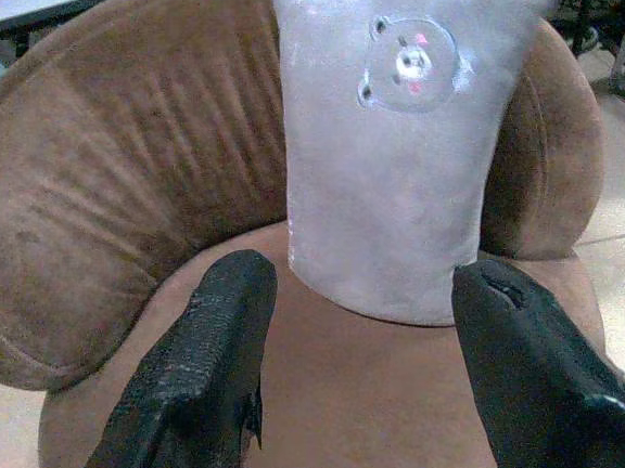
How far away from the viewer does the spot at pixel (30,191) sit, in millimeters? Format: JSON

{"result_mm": 568}

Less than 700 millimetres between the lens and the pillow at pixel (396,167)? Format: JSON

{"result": true}

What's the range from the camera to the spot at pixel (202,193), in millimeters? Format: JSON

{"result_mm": 694}

